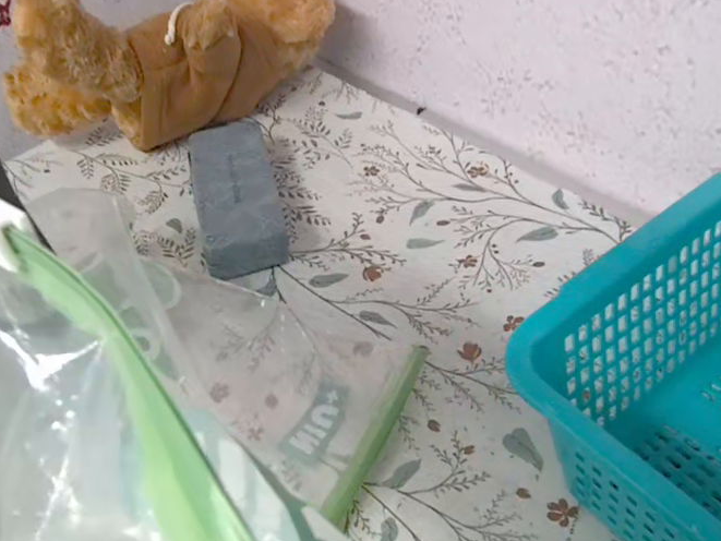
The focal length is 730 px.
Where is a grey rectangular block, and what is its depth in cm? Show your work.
Position in the image: (240, 213)
Edges: (196, 209), (276, 189)
Size in pixels = sqrt((276 - 196)^2 + (209 - 189)^2) = 82 px
Physical size: about 6.6 cm
Depth = focal length * physical size / size in pixels = 730 * 6.6 / 82 = 58.8 cm
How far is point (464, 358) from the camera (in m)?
0.51
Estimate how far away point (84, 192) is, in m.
0.62
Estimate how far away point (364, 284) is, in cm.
56.6
